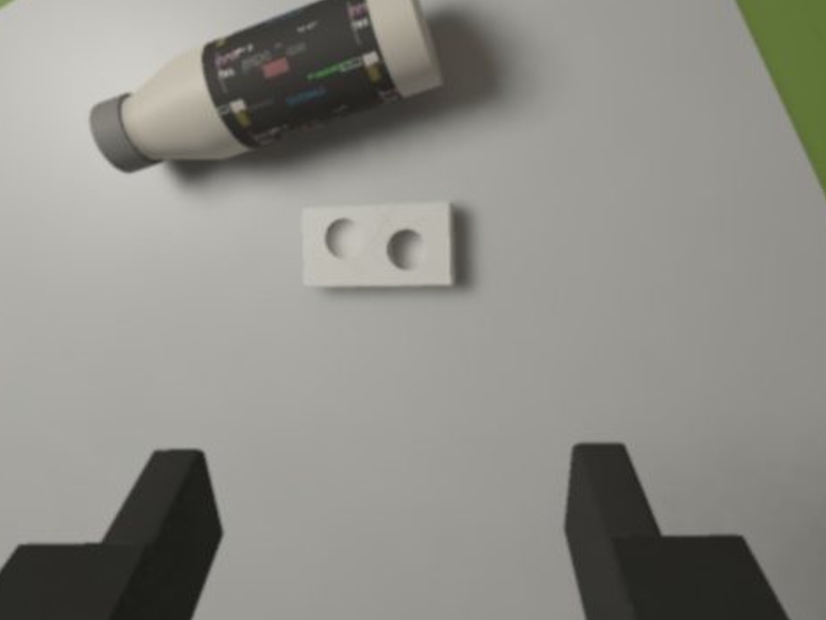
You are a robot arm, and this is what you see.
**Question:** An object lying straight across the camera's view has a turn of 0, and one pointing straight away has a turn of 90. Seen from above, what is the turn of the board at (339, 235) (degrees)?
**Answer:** 2

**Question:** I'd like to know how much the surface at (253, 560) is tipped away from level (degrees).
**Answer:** 0

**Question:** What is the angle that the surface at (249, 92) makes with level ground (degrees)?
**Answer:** 23

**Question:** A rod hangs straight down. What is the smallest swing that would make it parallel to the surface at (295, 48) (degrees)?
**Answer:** 89

